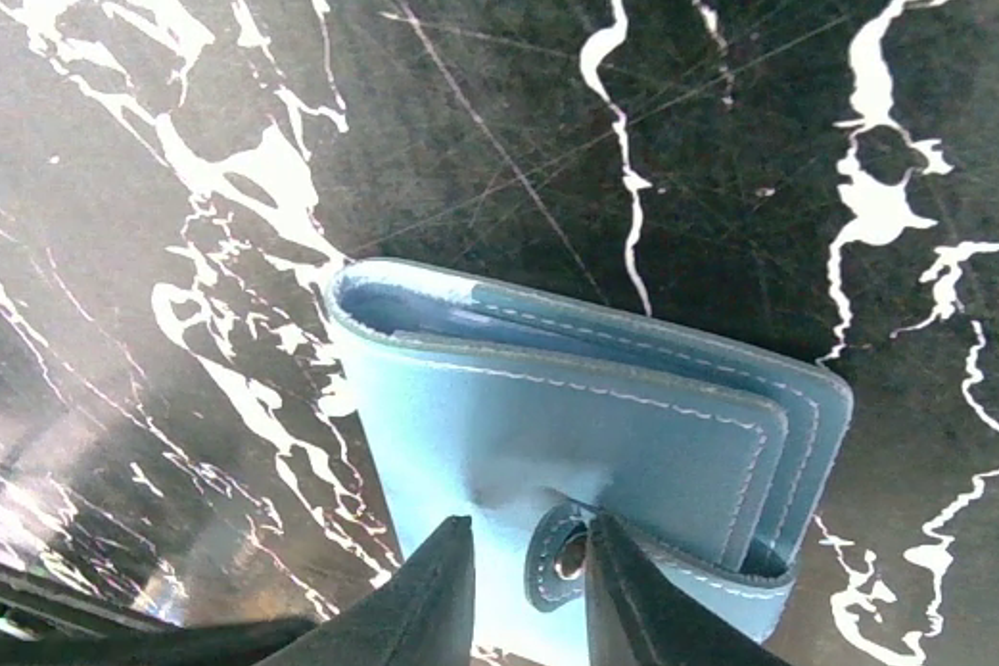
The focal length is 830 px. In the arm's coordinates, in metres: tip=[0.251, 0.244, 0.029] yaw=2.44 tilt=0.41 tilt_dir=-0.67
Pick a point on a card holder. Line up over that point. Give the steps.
Card holder: at (557, 409)
Spot straight below the gripper: (527, 529)
Offset right in the picture ≈ 0.004 m
Offset up in the picture ≈ 0.032 m
Picture right, in the arm's axes = (cos(yaw), sin(yaw)) = (cos(2.44), sin(2.44)) = (-0.764, 0.645)
Picture up, in the arm's axes = (-sin(yaw), cos(yaw)) = (-0.645, -0.764)
Move = offset right × picture right + offset up × picture up = 0.004 × (-0.764, 0.645) + 0.032 × (-0.645, -0.764) = (-0.024, -0.022) m
Target = tip + move = (0.251, 0.244) + (-0.024, -0.022) = (0.227, 0.222) m
Distance to move = √((-0.024)² + (-0.022)²) = 0.033 m
Lined up to begin with (within 0.02 m)? 0.033 ≥ 0.02, so no
